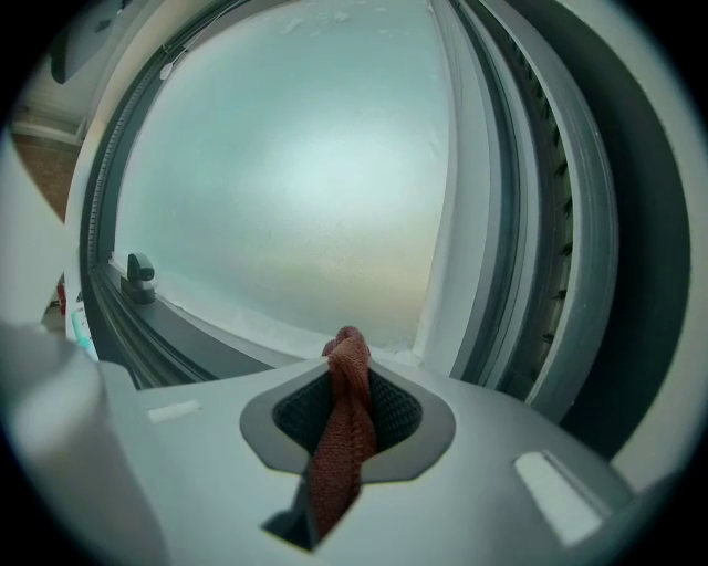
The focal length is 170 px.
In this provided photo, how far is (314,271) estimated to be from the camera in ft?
0.42

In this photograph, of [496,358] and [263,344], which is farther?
[263,344]

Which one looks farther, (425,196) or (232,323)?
(232,323)

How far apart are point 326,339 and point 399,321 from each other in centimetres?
6.0

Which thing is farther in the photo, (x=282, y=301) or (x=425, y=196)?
(x=282, y=301)

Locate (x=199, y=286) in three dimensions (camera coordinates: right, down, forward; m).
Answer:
(-0.169, 0.010, 0.146)

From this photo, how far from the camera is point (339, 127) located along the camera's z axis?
113 mm

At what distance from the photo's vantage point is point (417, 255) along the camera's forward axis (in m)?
0.12

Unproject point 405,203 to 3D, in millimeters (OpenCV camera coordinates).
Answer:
(38, -54, 114)

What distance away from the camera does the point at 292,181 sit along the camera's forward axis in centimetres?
12.3

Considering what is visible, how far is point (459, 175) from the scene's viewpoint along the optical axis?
0.10 m

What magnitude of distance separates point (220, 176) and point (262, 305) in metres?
0.14

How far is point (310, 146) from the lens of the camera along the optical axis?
4.64 inches

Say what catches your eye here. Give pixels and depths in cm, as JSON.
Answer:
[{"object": "frosted pane", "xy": [289, 166], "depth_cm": 12.2}]

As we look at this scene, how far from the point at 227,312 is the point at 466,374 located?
19.6cm

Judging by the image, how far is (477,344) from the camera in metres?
0.06

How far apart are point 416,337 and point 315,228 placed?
114mm

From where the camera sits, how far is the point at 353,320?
12.7cm
